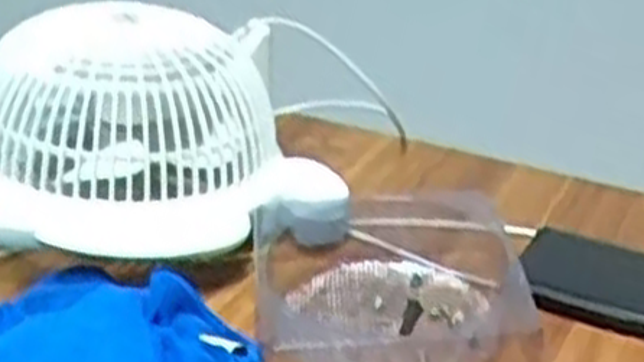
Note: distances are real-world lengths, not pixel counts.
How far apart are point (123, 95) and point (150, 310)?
161 millimetres

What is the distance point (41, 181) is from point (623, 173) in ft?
1.569

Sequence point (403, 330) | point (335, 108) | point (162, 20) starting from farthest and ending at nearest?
point (335, 108)
point (162, 20)
point (403, 330)

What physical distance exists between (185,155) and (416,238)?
0.594 ft

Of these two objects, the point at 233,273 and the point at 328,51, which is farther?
the point at 328,51

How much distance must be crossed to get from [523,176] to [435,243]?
0.161 meters

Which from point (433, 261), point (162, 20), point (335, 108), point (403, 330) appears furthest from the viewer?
point (335, 108)

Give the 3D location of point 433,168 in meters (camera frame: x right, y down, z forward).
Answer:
(0.101, -0.012, 0.977)

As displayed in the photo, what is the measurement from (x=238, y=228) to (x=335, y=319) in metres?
0.099

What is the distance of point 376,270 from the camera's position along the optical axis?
750 mm

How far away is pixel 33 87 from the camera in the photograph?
745 millimetres

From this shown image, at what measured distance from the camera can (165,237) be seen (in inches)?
28.67

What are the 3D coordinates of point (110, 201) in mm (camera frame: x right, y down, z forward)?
(-139, 13, 726)

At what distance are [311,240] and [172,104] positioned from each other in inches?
5.43

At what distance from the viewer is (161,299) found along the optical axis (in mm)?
668

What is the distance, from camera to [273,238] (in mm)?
791

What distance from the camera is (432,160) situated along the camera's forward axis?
969 mm

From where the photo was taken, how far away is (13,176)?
2.416 ft

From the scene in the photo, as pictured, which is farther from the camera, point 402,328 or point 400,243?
point 400,243

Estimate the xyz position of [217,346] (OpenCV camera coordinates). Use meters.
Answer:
(-0.060, 0.096, 0.633)

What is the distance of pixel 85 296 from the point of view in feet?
2.267

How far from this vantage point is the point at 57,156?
0.723 meters

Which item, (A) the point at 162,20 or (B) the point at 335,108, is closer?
(A) the point at 162,20
